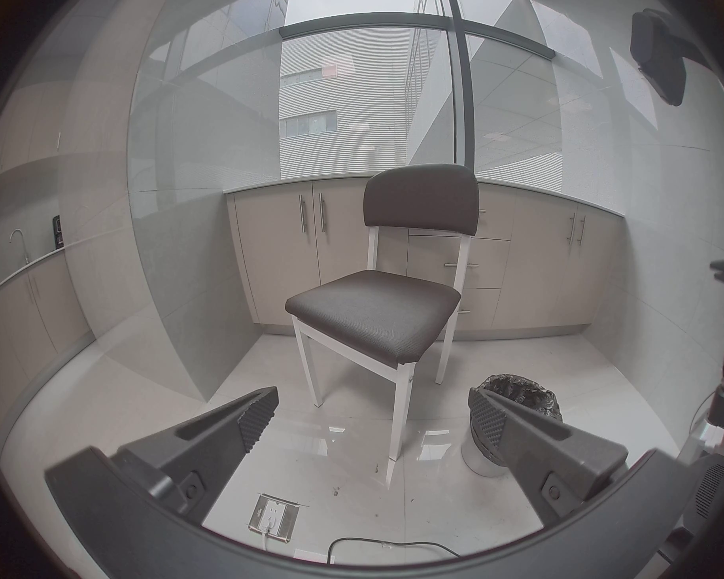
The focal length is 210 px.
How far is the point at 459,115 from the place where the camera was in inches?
36.10

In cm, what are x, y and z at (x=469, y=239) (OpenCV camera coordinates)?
(31.9, -14.8, 55.4)

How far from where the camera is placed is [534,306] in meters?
0.84

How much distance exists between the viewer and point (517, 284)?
806 mm

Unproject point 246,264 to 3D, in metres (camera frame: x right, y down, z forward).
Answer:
(-0.547, -0.117, 0.899)

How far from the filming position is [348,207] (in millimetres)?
763

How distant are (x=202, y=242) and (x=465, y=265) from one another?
3.092ft

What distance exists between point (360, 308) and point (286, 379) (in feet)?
1.97

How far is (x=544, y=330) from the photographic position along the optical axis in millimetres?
940

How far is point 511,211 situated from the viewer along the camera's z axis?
0.69 meters

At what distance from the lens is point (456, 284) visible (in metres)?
0.60

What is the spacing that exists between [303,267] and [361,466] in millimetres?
774

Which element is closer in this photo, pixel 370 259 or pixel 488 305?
pixel 370 259

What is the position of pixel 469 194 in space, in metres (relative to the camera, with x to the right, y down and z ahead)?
(0.292, -0.260, 0.486)

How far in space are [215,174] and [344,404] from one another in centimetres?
106.6

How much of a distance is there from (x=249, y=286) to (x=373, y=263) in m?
0.63

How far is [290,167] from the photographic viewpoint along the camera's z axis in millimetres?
1201

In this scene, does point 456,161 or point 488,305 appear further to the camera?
point 456,161

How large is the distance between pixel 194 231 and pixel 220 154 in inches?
14.62

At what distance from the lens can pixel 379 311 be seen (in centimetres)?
44.9

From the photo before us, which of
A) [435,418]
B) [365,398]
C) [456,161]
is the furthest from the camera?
[456,161]

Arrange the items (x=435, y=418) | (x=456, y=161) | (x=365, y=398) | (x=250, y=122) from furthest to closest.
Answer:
1. (x=456, y=161)
2. (x=250, y=122)
3. (x=365, y=398)
4. (x=435, y=418)

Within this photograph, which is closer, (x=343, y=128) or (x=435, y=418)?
(x=435, y=418)
